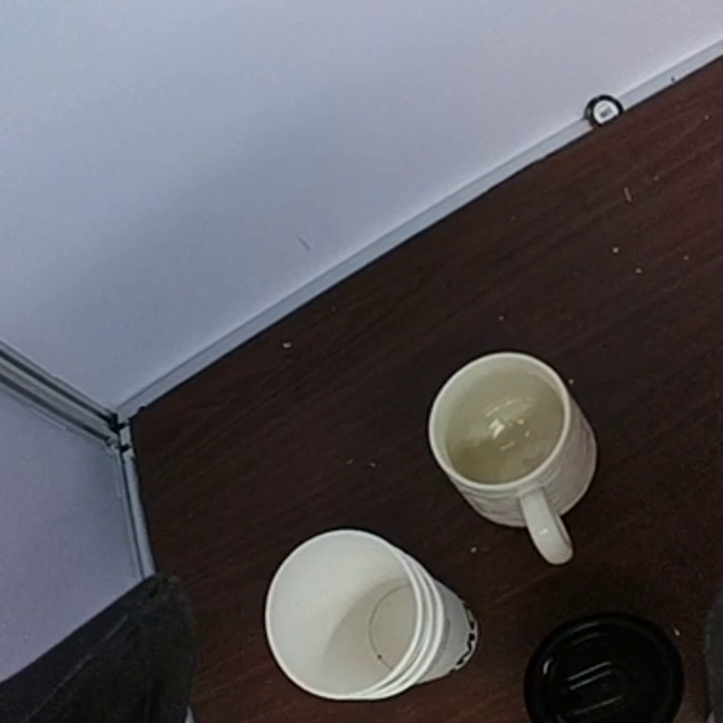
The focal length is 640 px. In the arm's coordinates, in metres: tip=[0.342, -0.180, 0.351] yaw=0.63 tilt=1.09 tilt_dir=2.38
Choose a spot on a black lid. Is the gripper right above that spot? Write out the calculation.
Black lid: pixel (603, 672)
Going straight down, the gripper lands at: (616, 674)
Gap right in the picture: about -0.007 m
Gap up in the picture: about 0.002 m
Picture right, in the arm's axes = (cos(yaw), sin(yaw)) = (cos(0.63), sin(0.63)) = (0.808, 0.589)
Picture up, in the arm's axes = (-sin(yaw), cos(yaw)) = (-0.589, 0.808)
Move = gap right * picture right + gap up * picture up = -0.007 * (0.808, 0.589) + 0.002 * (-0.589, 0.808) = (-0.007, -0.003) m
Goal = tip + move = (0.342, -0.180) + (-0.007, -0.003) = (0.335, -0.183) m
Length of the move = sqrt((-0.007)^2 + (-0.003)^2) = 0.008 m
Lined up (within 0.02 m)? 0.008 < 0.02, so yes
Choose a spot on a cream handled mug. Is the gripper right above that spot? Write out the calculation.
Cream handled mug: pixel (510, 435)
Going straight down, the gripper lands at: (616, 674)
Gap right in the picture: about -0.063 m
Gap up in the picture: about 0.176 m
Picture right, in the arm's axes = (cos(yaw), sin(yaw)) = (cos(0.63), sin(0.63)) = (0.808, 0.589)
Picture up, in the arm's axes = (-sin(yaw), cos(yaw)) = (-0.589, 0.808)
Move = gap right * picture right + gap up * picture up = -0.063 * (0.808, 0.589) + 0.176 * (-0.589, 0.808) = (-0.155, 0.105) m
Goal = tip + move = (0.342, -0.180) + (-0.155, 0.105) = (0.187, -0.075) m
Length of the move = sqrt((-0.155)^2 + 0.105^2) = 0.187 m
Lined up (within 0.02 m)? 0.187 >= 0.02, so no
